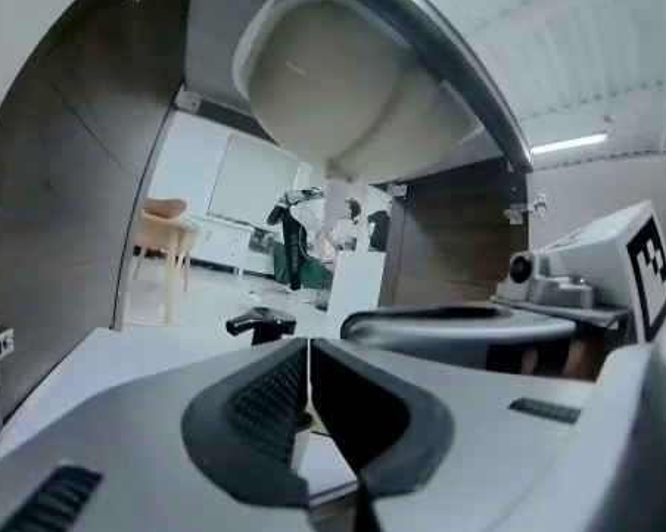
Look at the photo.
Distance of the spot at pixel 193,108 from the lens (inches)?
15
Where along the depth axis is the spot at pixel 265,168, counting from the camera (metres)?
3.90
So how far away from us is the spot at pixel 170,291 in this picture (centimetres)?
80
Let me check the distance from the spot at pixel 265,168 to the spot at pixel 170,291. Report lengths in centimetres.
374
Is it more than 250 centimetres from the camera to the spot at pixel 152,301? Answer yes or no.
no
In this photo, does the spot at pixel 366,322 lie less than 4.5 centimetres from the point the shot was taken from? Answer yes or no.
no
